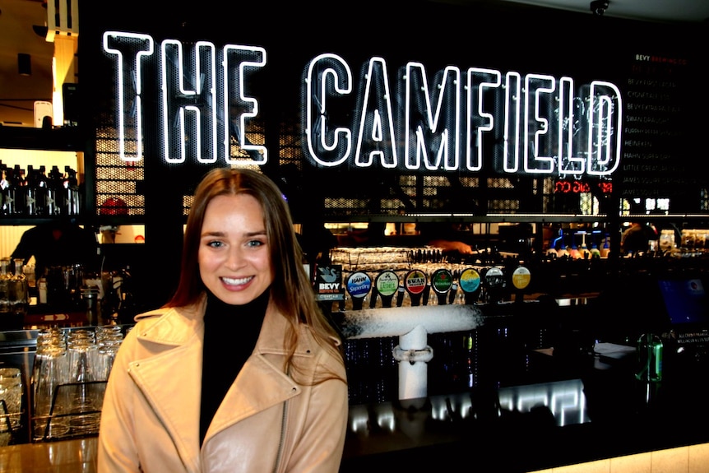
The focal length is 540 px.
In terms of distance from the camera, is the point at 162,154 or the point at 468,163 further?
the point at 468,163

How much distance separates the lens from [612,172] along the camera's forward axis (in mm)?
4539

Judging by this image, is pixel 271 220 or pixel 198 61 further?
pixel 198 61

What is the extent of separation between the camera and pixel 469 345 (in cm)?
264

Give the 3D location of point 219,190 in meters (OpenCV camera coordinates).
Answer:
(-0.36, -0.12, 1.44)

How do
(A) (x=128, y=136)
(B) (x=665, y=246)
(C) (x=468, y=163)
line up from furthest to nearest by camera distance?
(B) (x=665, y=246)
(C) (x=468, y=163)
(A) (x=128, y=136)

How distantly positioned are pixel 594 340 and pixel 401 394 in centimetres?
113

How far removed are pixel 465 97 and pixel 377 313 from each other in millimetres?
2491

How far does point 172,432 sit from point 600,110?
4.24 m

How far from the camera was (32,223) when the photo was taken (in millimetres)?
3297

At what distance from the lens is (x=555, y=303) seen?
254cm

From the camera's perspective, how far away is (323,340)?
148 centimetres

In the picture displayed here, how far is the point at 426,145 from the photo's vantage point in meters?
4.05

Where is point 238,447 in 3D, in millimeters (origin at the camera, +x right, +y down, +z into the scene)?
(-277, 504, 1290)

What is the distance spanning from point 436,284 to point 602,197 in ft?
7.81

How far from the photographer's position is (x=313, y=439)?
132 centimetres

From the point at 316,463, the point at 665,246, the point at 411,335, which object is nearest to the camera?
the point at 316,463

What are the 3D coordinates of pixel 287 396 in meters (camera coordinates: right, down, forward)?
(-0.16, 0.39, 1.33)

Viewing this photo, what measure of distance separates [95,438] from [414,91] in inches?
120

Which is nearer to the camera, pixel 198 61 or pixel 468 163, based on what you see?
pixel 198 61

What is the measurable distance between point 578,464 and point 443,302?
1.10 m

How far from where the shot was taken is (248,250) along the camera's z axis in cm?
143

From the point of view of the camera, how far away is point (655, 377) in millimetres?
2396
